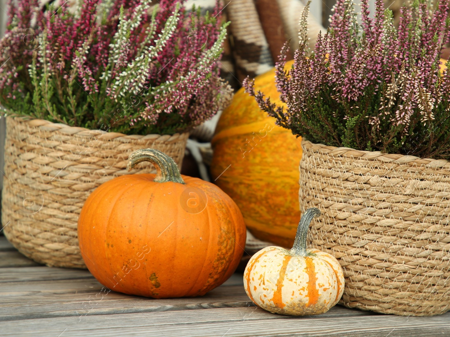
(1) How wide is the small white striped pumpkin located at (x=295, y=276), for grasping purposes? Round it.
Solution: The width of the small white striped pumpkin located at (x=295, y=276) is 9 centimetres.
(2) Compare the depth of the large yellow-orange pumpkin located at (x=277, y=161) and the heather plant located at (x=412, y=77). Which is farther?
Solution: Of the large yellow-orange pumpkin located at (x=277, y=161) and the heather plant located at (x=412, y=77), the one sitting further away is the large yellow-orange pumpkin.
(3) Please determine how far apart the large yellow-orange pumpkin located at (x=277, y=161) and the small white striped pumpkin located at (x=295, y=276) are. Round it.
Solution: From the large yellow-orange pumpkin located at (x=277, y=161) to the small white striped pumpkin located at (x=295, y=276) it is 24 centimetres.
